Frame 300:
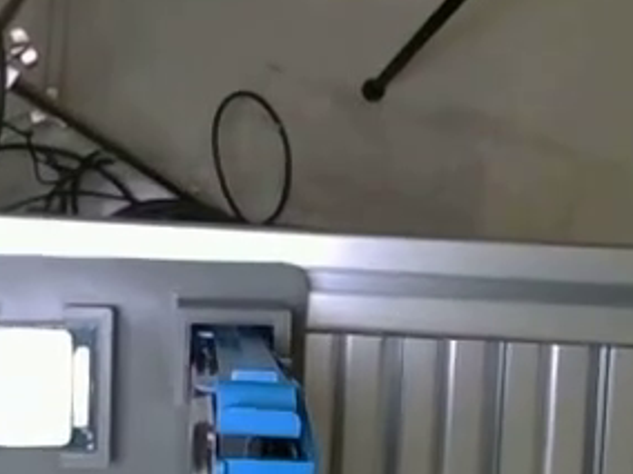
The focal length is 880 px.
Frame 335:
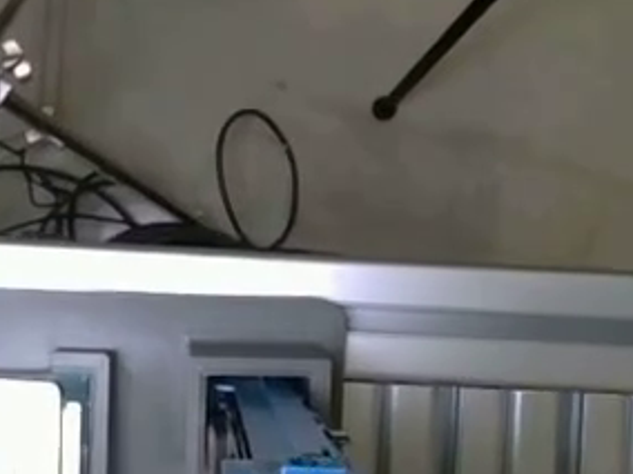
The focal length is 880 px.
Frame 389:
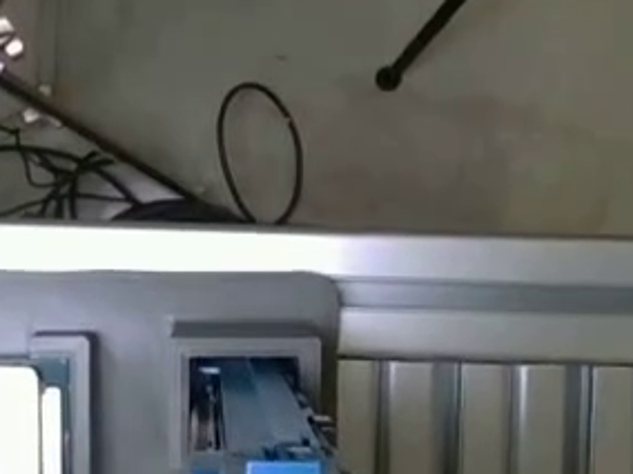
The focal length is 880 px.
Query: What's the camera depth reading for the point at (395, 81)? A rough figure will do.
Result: 1099 mm
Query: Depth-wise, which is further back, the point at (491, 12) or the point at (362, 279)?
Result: the point at (491, 12)
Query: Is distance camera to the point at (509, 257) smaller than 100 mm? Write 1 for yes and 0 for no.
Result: 0
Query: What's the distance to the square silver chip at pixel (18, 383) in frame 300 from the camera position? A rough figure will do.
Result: 303 mm
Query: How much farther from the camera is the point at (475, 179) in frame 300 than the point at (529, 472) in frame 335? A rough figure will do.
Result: 916 mm
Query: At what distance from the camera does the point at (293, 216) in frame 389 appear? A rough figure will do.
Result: 1095 mm
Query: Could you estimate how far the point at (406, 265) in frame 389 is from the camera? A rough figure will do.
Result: 269 mm
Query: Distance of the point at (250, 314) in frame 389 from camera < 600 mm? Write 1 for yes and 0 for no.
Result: 1
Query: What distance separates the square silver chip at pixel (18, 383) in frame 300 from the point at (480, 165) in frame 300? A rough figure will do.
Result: 969 mm
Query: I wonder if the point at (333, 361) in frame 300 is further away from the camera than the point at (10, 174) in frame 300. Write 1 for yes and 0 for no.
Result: 0
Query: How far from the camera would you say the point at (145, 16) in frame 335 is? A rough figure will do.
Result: 1103 mm
